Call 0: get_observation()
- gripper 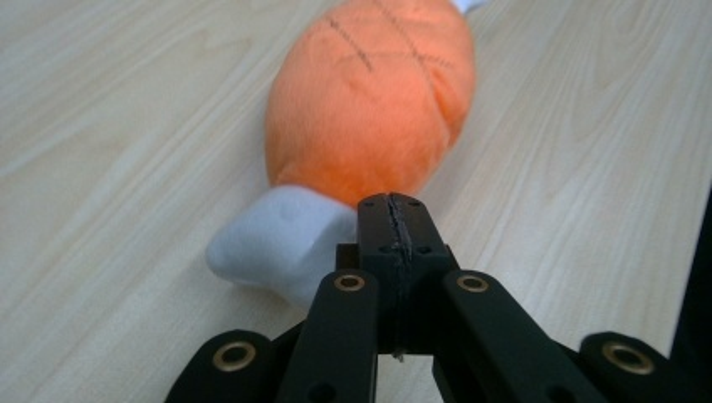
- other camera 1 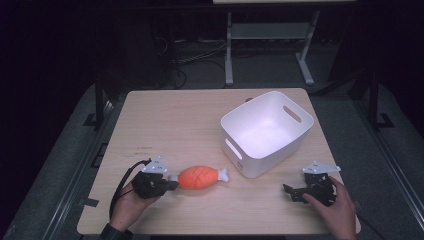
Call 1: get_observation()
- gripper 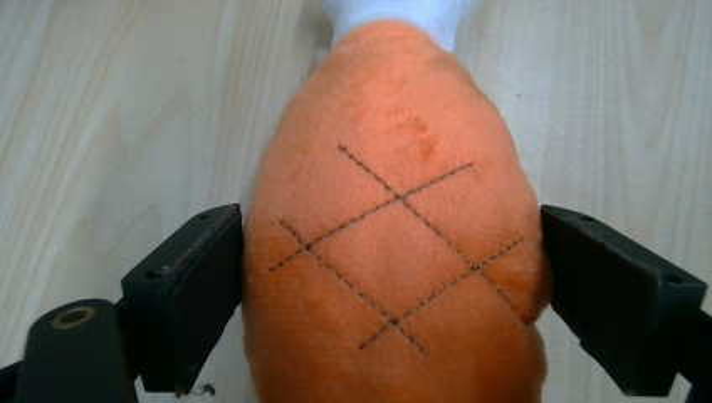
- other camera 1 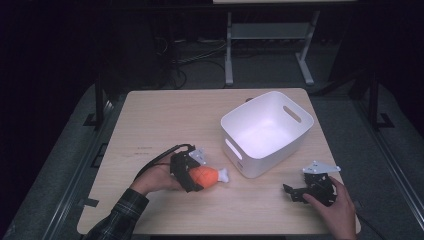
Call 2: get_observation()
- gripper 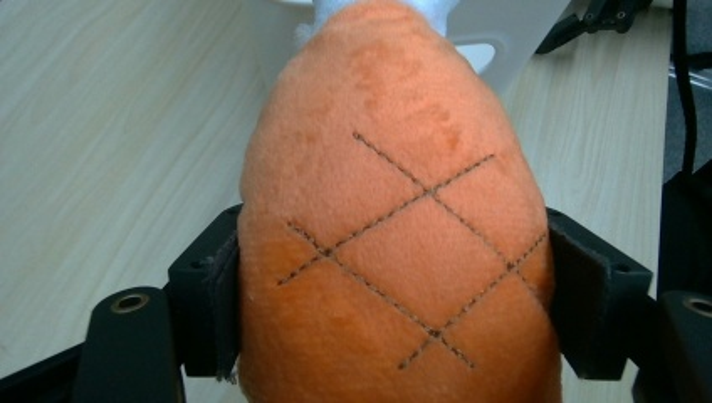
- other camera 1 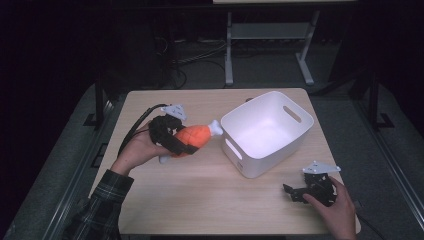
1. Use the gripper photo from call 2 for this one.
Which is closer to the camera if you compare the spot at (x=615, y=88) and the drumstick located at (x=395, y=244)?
drumstick located at (x=395, y=244)
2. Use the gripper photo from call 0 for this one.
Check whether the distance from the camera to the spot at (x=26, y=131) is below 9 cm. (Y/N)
N
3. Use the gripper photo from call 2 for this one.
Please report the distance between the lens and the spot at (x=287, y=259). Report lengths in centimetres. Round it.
7
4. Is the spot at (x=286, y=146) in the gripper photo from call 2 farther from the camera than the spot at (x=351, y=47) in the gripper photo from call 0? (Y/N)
N
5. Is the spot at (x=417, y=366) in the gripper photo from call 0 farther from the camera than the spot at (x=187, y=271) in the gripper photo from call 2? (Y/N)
Y
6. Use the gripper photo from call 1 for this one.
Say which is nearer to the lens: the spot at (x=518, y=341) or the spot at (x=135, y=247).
spot at (x=518, y=341)
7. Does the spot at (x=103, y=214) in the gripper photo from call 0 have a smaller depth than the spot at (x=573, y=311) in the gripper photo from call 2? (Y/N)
N
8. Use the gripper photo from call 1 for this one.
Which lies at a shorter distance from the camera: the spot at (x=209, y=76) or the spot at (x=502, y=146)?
spot at (x=502, y=146)
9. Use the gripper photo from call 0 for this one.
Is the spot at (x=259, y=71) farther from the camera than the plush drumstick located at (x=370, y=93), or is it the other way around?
spot at (x=259, y=71)
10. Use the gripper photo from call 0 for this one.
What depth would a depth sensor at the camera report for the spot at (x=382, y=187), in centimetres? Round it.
11
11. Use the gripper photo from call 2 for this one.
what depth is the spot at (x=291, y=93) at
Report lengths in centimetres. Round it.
8
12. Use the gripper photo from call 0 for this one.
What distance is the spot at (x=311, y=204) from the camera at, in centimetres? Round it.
11
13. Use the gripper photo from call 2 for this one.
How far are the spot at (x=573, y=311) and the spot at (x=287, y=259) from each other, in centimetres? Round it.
6
